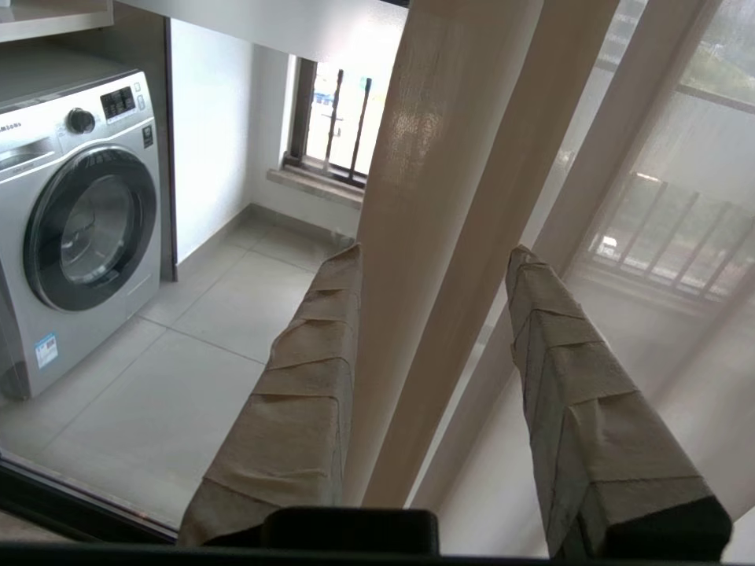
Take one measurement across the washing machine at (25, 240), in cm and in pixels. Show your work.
Physical size ~ 94.4 cm
Edges: (19, 49), (31, 396)
Apparent size = sqrt((31 - 19)**2 + (396 - 49)**2) = 347 px
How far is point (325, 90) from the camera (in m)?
2.214
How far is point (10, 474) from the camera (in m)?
1.244
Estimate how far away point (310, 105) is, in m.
2.270
